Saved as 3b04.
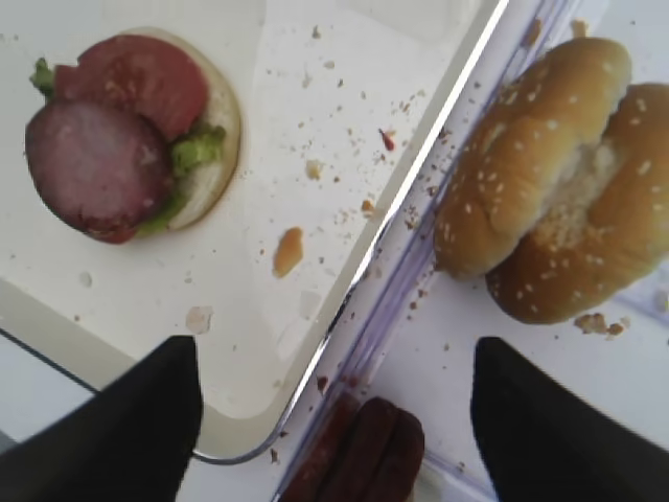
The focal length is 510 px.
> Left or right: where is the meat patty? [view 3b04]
left
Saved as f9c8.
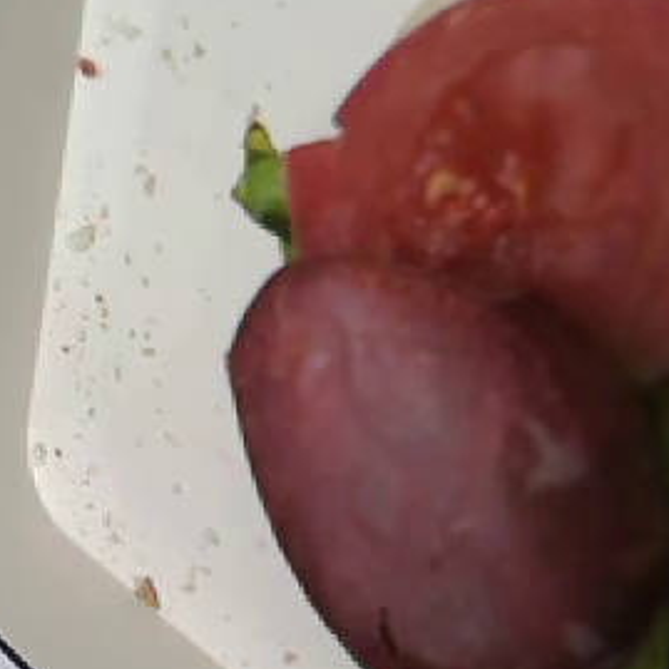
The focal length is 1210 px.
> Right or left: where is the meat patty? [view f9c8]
right
